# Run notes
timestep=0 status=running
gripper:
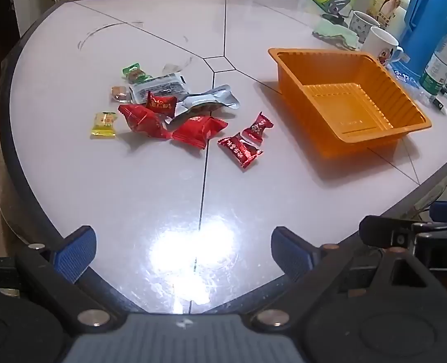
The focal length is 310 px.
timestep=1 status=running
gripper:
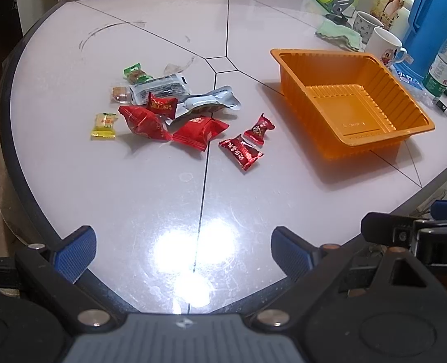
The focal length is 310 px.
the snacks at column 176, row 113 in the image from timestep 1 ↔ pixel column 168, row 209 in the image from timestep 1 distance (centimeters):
13.7
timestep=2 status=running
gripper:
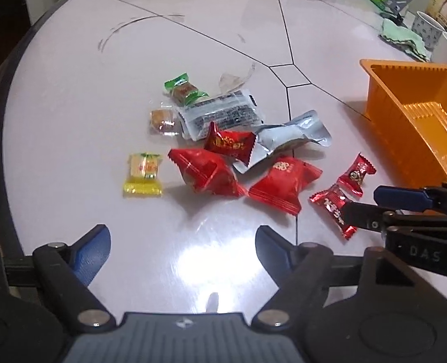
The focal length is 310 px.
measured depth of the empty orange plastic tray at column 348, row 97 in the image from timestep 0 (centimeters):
56.0
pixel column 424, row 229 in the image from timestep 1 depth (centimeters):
15.0
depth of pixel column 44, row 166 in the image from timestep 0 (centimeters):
33.3
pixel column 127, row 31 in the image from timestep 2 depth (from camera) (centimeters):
39.8
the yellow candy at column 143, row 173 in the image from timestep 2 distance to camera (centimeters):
25.9
